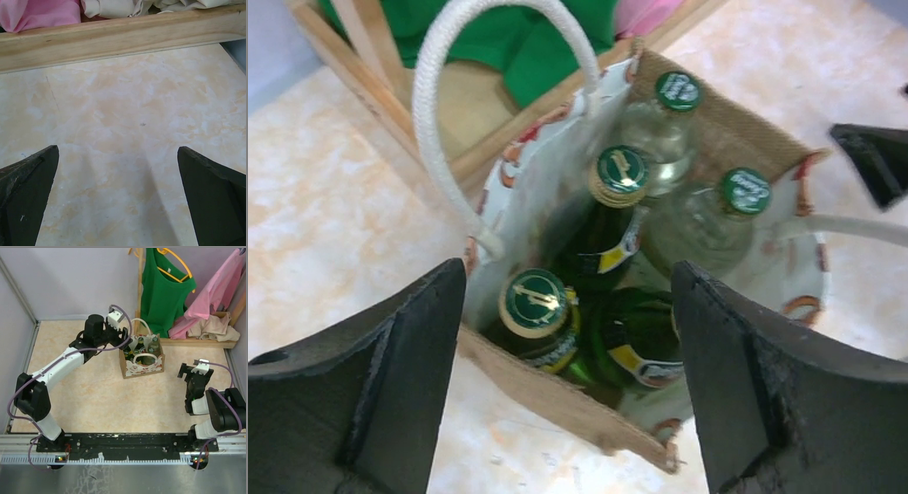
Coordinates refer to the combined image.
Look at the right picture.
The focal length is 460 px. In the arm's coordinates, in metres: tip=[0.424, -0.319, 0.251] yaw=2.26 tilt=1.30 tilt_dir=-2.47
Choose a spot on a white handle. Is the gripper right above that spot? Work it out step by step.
White handle: pixel (428, 84)
Going straight down, the gripper lands at: (564, 302)
Gap right in the image ≈ -0.052 m
Gap up in the image ≈ 0.069 m
Image right, in the arm's axes = (cos(yaw), sin(yaw)) = (cos(2.26), sin(2.26)) = (-0.636, 0.772)
Image up, in the arm's axes = (-sin(yaw), cos(yaw)) = (-0.772, -0.636)
Move = gap right × image right + gap up × image up = -0.052 × (-0.636, 0.772) + 0.069 × (-0.772, -0.636) = (-0.020, -0.084) m
New position = tip + move = (0.424, -0.319) + (-0.020, -0.084) = (0.404, -0.403) m
Distance to move = √((-0.020)² + (-0.084)²) = 0.086 m
Lined up (within 0.02 m)? 0.086 ≥ 0.02, so no
